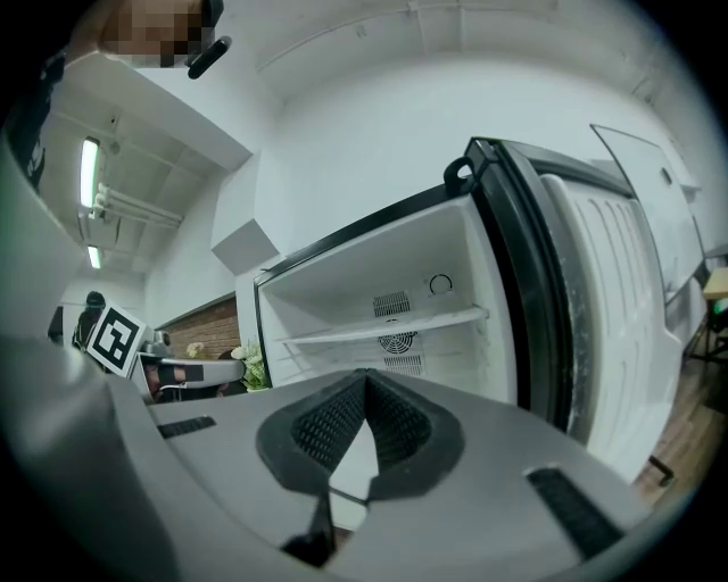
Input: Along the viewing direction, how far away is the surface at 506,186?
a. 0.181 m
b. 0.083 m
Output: b
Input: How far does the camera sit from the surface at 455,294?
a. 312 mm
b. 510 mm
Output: a
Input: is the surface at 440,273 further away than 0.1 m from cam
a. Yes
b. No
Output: a
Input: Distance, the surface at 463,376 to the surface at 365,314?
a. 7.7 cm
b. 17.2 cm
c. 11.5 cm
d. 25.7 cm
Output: d
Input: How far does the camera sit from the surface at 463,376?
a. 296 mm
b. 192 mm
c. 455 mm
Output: a
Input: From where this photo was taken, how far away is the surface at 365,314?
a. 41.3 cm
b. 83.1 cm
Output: a
